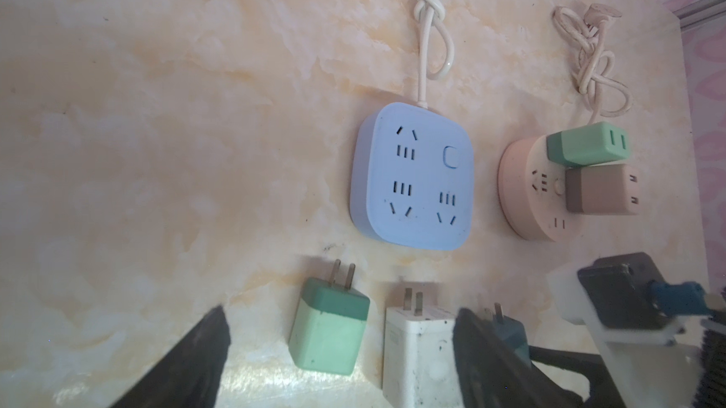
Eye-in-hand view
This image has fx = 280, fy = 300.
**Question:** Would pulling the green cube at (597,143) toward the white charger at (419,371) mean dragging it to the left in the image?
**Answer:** Yes.

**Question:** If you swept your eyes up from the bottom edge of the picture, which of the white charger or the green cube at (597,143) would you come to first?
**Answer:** The white charger.

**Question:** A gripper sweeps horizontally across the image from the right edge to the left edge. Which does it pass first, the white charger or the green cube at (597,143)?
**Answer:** The green cube.

